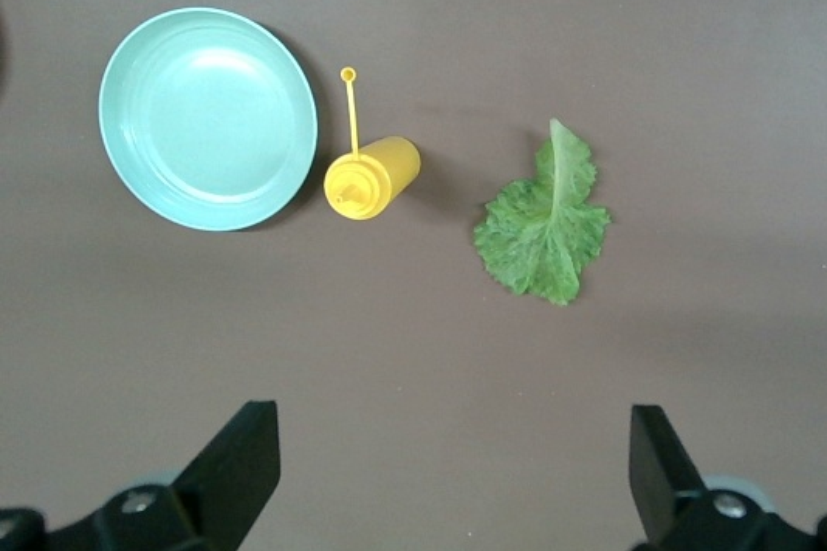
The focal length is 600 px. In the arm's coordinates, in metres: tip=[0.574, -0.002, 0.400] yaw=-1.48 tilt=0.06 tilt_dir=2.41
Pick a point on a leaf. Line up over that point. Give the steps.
Leaf: at (545, 222)
Spot straight below the gripper: (501, 198)
Gap right in the picture ≈ 0.040 m
Gap up in the picture ≈ -0.020 m
Picture right, in the arm's axes = (cos(yaw), sin(yaw)) = (cos(-1.48), sin(-1.48)) = (0.091, -0.996)
Picture up, in the arm's axes = (-sin(yaw), cos(yaw)) = (0.996, 0.091)
Move = gap right · picture right + gap up · picture up = 0.040 · (0.091, -0.996) + (-0.020) · (0.996, 0.091) = (-0.016, -0.042) m
Target = tip + move = (0.574, -0.002) + (-0.016, -0.042) = (0.558, -0.044) m
Length of the move = √((-0.016)² + (-0.042)²) = 0.045 m
Lined up before the move (within 0.02 m)? 0.045 ≥ 0.02, so no
